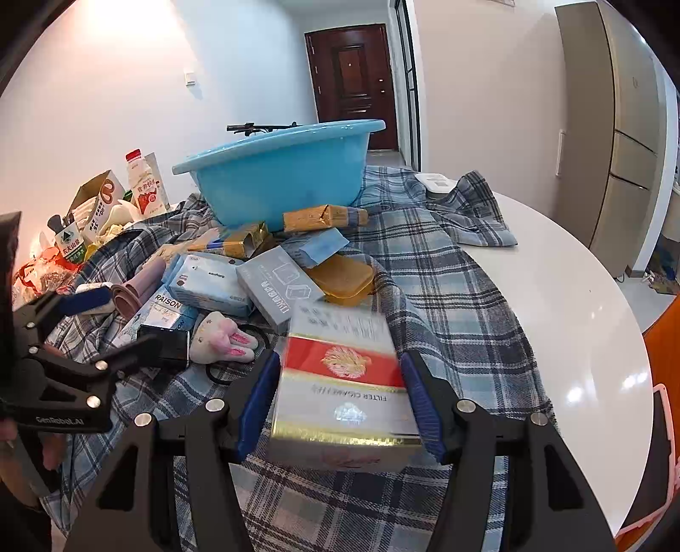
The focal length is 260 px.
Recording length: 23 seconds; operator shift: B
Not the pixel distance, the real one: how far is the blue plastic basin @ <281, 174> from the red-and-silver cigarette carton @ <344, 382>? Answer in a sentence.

Measured point to point, the blue plastic basin @ <281, 174> and the red-and-silver cigarette carton @ <344, 382> are 219 mm apart.

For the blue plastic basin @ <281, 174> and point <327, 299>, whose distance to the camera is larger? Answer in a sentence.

For the blue plastic basin @ <281, 174> versus point <327, 299>, the deeper object is the blue plastic basin @ <281, 174>.

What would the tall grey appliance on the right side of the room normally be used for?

Keeping food cold

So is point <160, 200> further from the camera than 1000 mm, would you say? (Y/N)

N.

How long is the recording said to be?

23 seconds

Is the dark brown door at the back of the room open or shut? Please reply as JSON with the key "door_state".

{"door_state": "shut"}

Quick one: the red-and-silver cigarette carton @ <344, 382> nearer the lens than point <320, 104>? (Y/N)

Y.

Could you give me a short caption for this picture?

Gripper holding a box over a cluttered table

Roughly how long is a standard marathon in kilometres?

About 42 km

